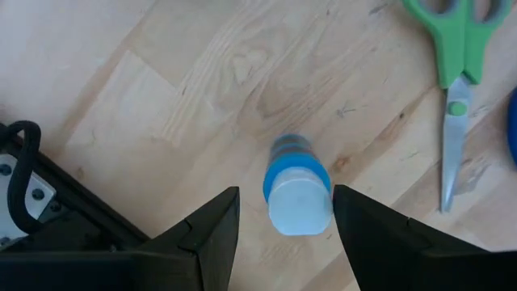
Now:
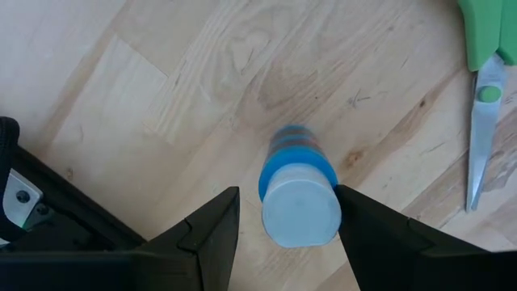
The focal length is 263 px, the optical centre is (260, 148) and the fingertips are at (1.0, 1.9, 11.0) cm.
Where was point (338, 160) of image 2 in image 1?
[329, 164]
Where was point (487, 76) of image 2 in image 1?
[455, 93]
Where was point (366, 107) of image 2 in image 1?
[352, 118]
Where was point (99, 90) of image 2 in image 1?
[112, 98]
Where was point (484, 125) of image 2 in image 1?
[454, 136]
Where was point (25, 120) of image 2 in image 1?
[43, 125]
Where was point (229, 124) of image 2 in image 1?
[230, 130]
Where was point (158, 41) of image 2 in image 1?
[168, 56]
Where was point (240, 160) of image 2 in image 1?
[240, 162]
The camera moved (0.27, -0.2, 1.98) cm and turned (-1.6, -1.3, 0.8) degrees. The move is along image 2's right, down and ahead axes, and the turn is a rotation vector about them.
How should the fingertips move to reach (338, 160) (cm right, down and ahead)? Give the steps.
In image 1: (329, 164)
Lens distortion: small
Corrected for the turn = (329, 164) rotated by (1.6, 1.3, -0.8) degrees = (335, 156)
Disparity in y = 156 - 160 = -4 px, too small to triangulate
Estimated depth ≈ 18.1 cm
Right of the camera = (x - centre x) · depth / focal length = (338 - 260) · 18.1 / 263 = 5.4 cm
Down from the camera = (y - centre y) · depth / focal length = (160 - 148) · 18.1 / 263 = 0.8 cm
From the fingertips = (right, down, depth) - fingertips = (5.4, 0.8, 18.1) - (1.0, 1.9, 11.0) = (4.4, -1.1, 7.1) cm
Between the fingers? no
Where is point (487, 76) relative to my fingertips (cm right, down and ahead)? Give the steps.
In image 1: (455, 93)
Lens distortion: small
Corrected for the turn = (455, 93) rotated by (1.6, 1.3, -0.8) degrees = (465, 81)
Disparity in x = 465 - 487 = -22 px
Pixels from centre = 465 - 260 = 205 px
Depth = (focal length · move right - pixels from centre · move ahead) / disparity = (263 · 0.27 - 205 · 1.98) / (-22) = (71.01 - 405.9) / (-22) = -334.89 / (-22) = 15.2 cm
Right of the camera ≈ 13.3 cm
Down from the camera ≈ -4.2 cm
From the fingertips = (right, down, depth) - fingertips = (13.3, -4.2, 15.2) - (1.0, 1.9, 11.0) = (12.3, -6.1, 4.2) cm
Between the fingers? no
